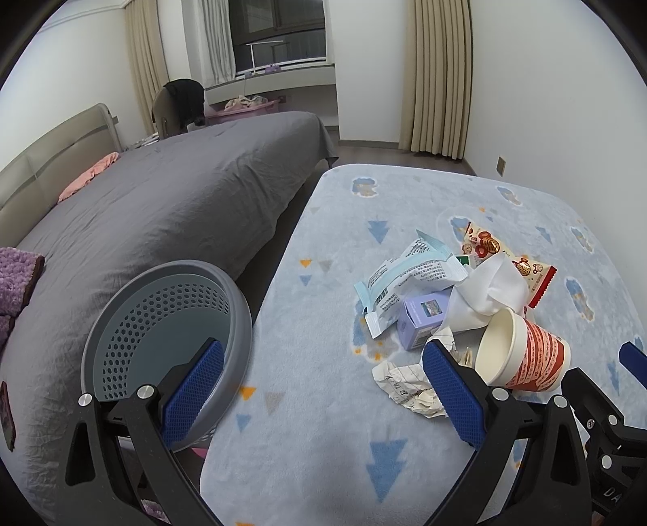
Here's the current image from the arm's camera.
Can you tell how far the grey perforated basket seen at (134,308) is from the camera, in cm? Its depth is about 30.7 cm.
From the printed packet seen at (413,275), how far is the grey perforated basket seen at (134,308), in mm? My estimate is 398 mm.
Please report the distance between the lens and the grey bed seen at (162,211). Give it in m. It's roughly 0.446 m from the lens.
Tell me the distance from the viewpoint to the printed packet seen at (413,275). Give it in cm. 21.9 cm from the camera.
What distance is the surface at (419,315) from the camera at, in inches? It's about 8.0 in away.
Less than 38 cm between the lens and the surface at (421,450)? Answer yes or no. Yes.
